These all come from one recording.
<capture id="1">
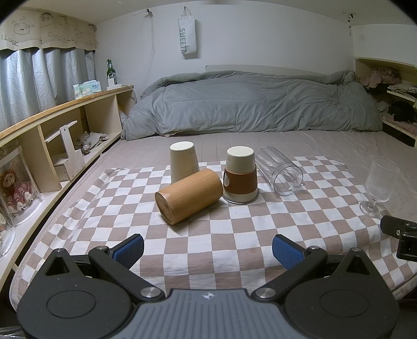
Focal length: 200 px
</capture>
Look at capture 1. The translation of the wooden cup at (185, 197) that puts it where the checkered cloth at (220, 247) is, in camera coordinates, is 6.0 centimetres right, 8.1 centimetres down and 3.9 centimetres back.
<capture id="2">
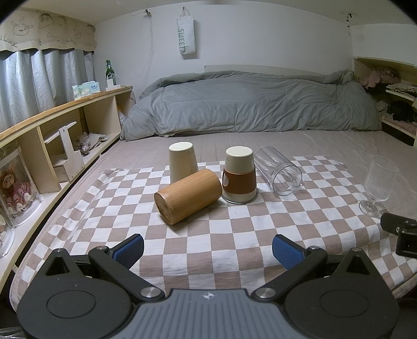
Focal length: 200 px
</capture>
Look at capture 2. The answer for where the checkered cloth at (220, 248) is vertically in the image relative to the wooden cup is down.
